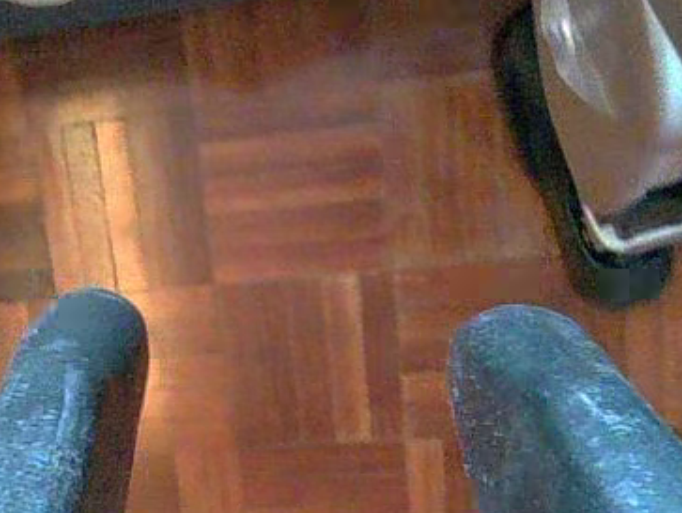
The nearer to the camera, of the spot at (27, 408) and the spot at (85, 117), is the spot at (27, 408).
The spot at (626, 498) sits 0.065 m from the camera.
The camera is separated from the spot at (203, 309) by 0.579 m.
